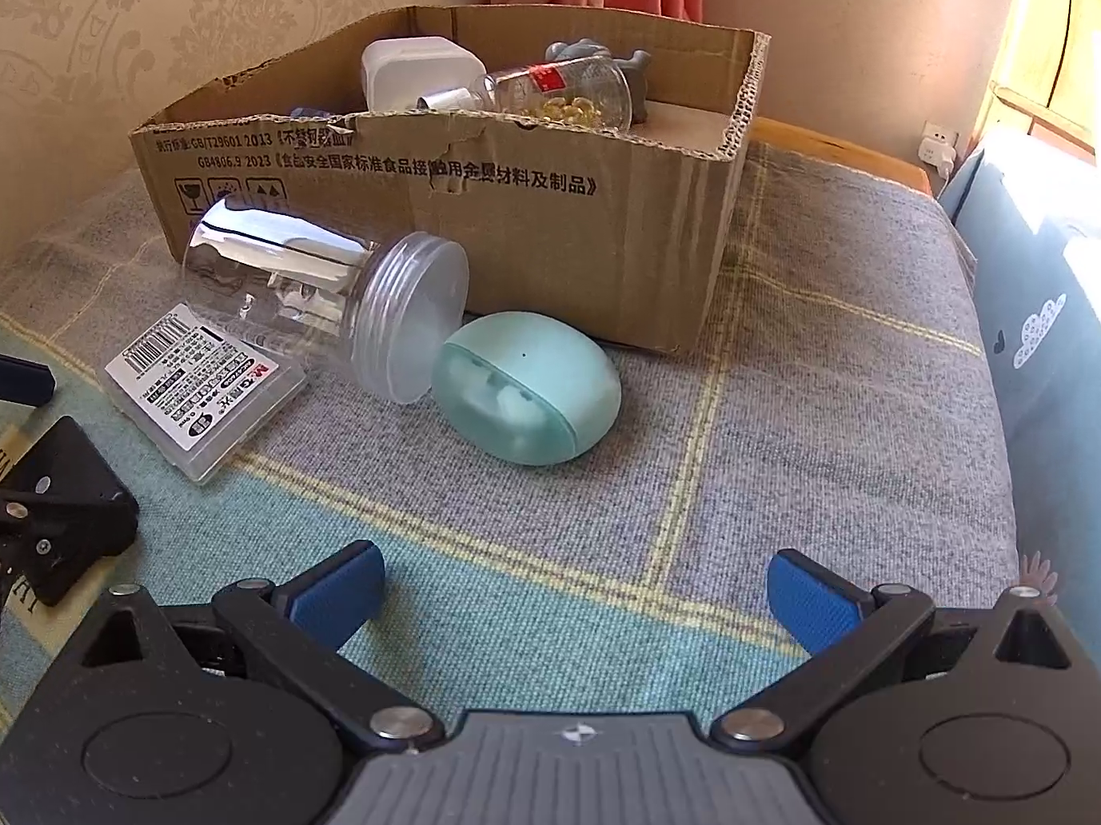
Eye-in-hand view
Is the teal egg-shaped case at (524, 385) too wide for fingers limited to a 100 millimeters opening? no
Which way does the teal egg-shaped case at (524, 385) have to go in the picture to reach the cardboard box at (604, 233)? Up or down? up
